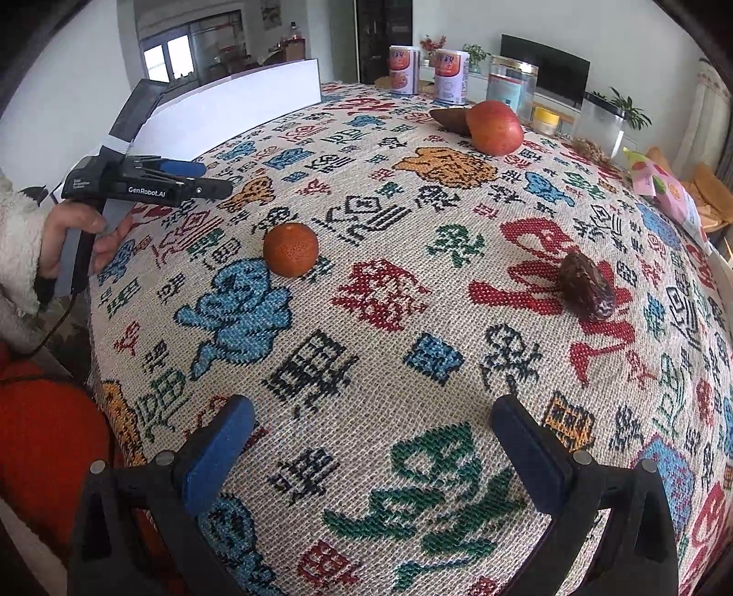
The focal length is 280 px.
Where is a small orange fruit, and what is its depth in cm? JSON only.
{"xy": [290, 250], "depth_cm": 14.0}
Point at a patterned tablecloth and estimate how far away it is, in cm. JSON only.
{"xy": [390, 321], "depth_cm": 13.9}
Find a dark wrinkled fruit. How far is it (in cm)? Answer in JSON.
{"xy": [587, 285], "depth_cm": 11.9}
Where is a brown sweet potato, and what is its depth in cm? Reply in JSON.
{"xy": [448, 120], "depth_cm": 29.4}
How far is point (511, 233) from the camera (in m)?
0.180
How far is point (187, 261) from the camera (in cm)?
17.2
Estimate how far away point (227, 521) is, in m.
0.083
